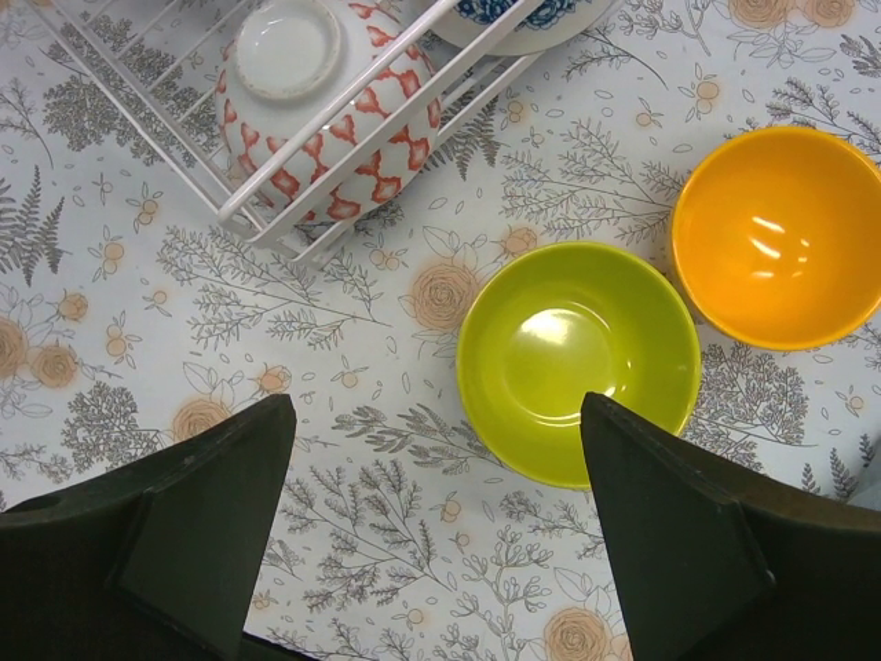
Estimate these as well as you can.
- the pink lattice-patterned bowl at (295,54) camera depth: 231mm.
- axial distance tip to the orange bowl at (778,214): 161mm.
- gripper tip distance to the smooth lime-yellow bowl at (576,320): 163mm.
